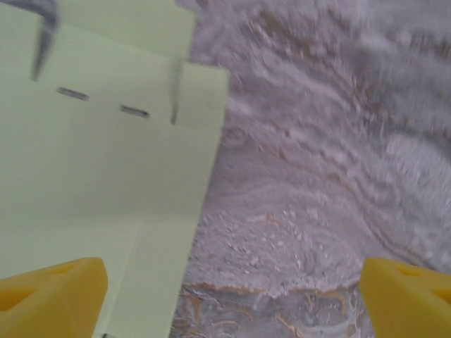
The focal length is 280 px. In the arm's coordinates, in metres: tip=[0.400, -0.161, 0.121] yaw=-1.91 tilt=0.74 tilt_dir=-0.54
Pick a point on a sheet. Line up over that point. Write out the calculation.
Sheet: pixel (106, 162)
Spot straight below the gripper: (206, 260)
Error right in the image ≈ -0.072 m
Error up in the image ≈ 0.066 m
Image right, in the arm's axes = (cos(yaw), sin(yaw)) = (cos(-1.91), sin(-1.91)) = (-0.333, -0.943)
Image up, in the arm's axes = (-sin(yaw), cos(yaw)) = (0.943, -0.333)
Move = error right × image right + error up × image up = -0.072 × (-0.333, -0.943) + 0.066 × (0.943, -0.333) = (0.086, 0.046) m
Target = tip + move = (0.400, -0.161) + (0.086, 0.046) = (0.486, -0.115) m
Length of the move = √(0.086² + 0.046²) = 0.098 m
Lined up to begin with (within 0.02 m)? 0.098 ≥ 0.02, so no
